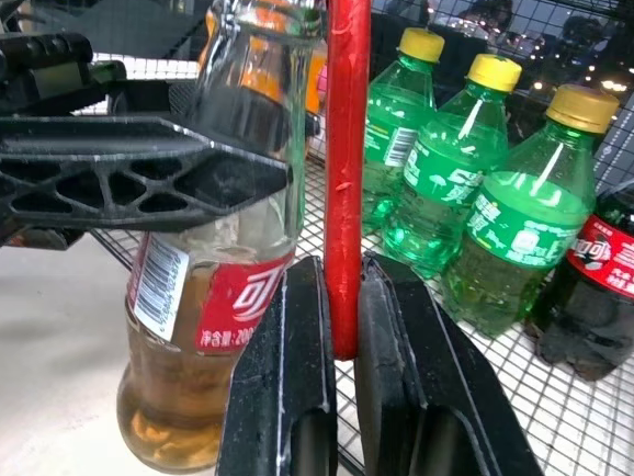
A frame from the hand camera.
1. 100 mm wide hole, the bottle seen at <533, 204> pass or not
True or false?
true
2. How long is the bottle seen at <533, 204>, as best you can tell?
160 mm
